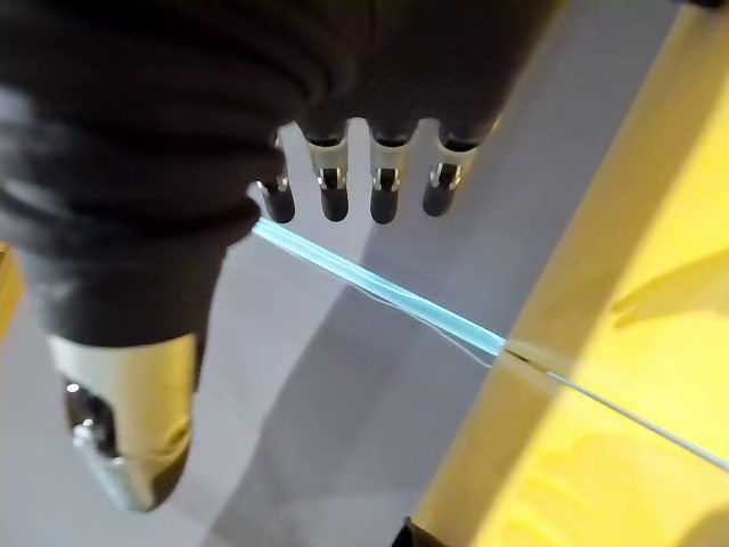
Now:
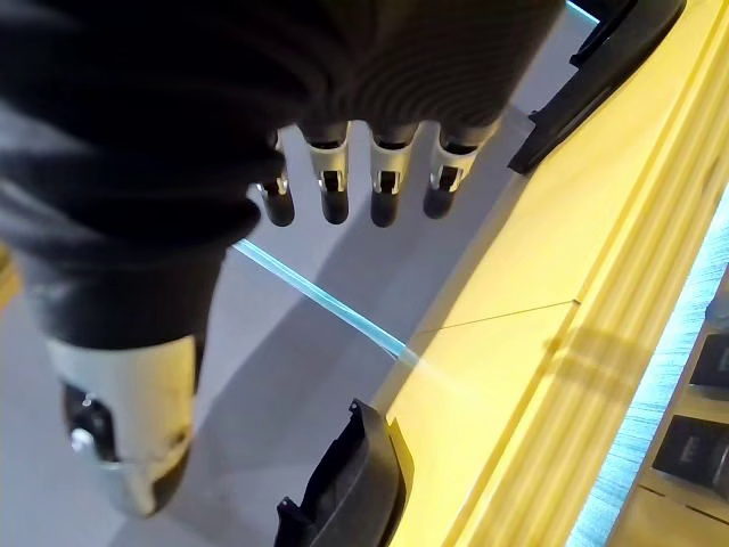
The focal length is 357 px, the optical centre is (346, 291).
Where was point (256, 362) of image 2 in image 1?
[306, 371]
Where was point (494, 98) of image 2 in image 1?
on the gripper
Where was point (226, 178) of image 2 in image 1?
on the gripper
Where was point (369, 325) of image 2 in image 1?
[439, 312]
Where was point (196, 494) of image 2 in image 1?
[261, 521]
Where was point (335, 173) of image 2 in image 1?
on the gripper
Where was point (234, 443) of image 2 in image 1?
[293, 466]
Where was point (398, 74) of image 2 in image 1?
on the gripper
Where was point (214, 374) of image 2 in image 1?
[262, 388]
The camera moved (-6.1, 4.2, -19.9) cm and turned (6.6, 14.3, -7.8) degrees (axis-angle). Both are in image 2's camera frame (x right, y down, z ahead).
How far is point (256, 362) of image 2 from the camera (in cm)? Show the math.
Same point in image 1: (306, 371)
Lens distortion: small
Corrected for the turn = (306, 371) rotated by (-6.6, -14.3, 7.8) degrees = (193, 409)
Shift in x = 193 - 256 = -63 px
Pixels from centre = 193 - 346 = -153 px
Depth = (focal length * move right - pixels from centre * move ahead) / shift = (357 * (-6.1) - (-153) * (-19.9)) / (-63) = (-2177.7 - 3044.7) / (-63) = -5222.4 / (-63) = 82.9 cm
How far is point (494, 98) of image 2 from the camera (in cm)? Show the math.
Same point in image 1: it moves with the camera, so can't triangulate
Estimated depth: about 8.8 cm
